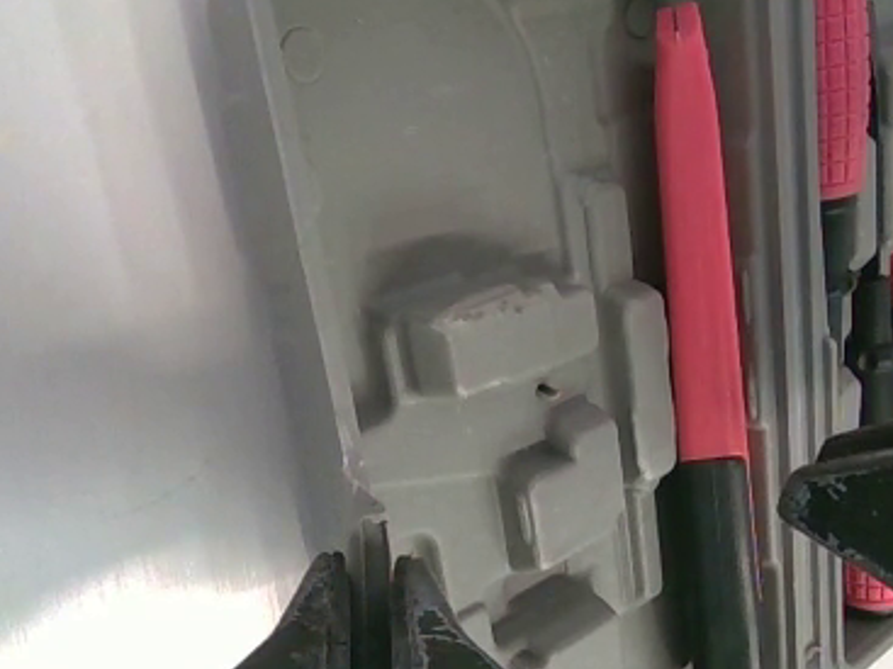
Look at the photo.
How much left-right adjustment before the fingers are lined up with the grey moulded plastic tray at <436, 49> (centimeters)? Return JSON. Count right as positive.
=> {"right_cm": 1.2}
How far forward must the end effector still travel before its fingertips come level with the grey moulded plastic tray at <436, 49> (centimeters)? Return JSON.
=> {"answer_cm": 8.2}
